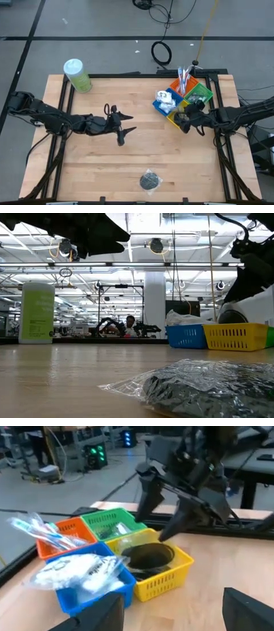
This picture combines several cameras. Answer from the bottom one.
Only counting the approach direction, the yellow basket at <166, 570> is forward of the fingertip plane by 0.267 meters.
